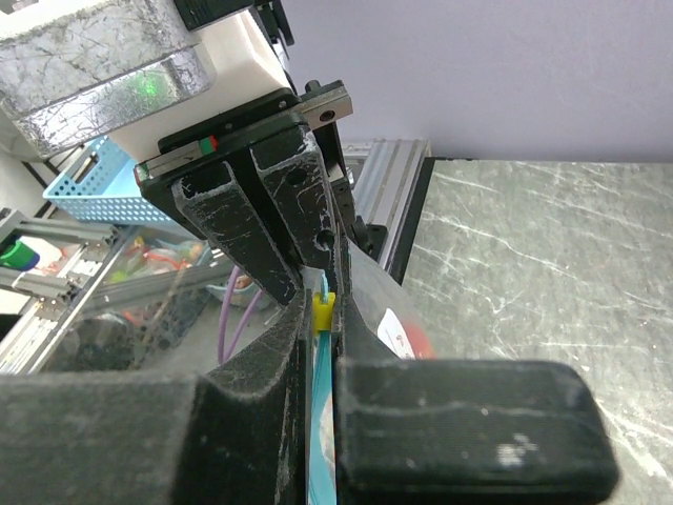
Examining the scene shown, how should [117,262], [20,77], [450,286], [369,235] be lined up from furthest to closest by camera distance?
1. [117,262]
2. [369,235]
3. [450,286]
4. [20,77]

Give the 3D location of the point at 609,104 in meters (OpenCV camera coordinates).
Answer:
(0.352, -0.193, 0.544)

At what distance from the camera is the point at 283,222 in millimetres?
161

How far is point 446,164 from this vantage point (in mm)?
654

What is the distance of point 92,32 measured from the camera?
8.1 centimetres

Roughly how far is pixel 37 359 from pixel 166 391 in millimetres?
760

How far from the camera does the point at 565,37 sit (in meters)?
0.496

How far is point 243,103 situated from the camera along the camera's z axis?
0.458 ft

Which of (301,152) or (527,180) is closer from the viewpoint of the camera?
(301,152)

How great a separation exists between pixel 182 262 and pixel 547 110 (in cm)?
60.8

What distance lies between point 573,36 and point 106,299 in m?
0.777

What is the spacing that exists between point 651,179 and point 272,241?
23.01 inches

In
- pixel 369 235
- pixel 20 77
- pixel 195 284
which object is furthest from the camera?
pixel 195 284

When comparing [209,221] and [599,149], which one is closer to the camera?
[209,221]

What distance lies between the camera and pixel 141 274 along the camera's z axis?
70.1 cm

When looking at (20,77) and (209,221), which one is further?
(209,221)

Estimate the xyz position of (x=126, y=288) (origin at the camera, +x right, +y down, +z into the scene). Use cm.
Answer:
(-36.5, 6.6, 68.8)

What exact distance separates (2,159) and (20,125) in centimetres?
262.0

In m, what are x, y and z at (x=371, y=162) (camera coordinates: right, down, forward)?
(0.046, -0.146, 0.696)

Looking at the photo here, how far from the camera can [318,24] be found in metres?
0.587

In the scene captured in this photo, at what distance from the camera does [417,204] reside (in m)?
0.617

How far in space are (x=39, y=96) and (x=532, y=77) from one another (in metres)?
0.595

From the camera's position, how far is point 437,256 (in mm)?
550
